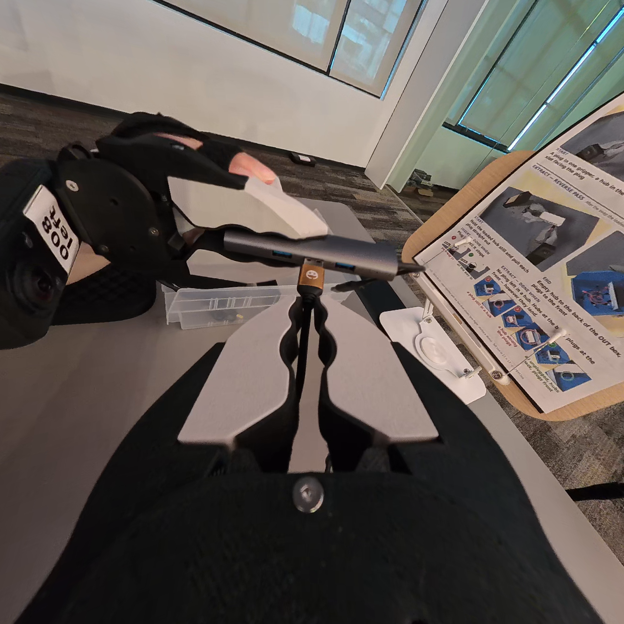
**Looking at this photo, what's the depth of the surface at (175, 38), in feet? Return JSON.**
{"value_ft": 6.3}

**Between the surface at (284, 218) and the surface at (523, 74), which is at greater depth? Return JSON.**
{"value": "surface at (523, 74)"}

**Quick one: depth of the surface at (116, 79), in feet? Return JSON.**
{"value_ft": 6.4}

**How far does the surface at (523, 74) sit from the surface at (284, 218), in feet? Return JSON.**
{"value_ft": 17.1}

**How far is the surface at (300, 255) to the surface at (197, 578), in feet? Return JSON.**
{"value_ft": 0.5}

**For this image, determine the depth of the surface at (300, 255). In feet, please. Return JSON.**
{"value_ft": 0.5}

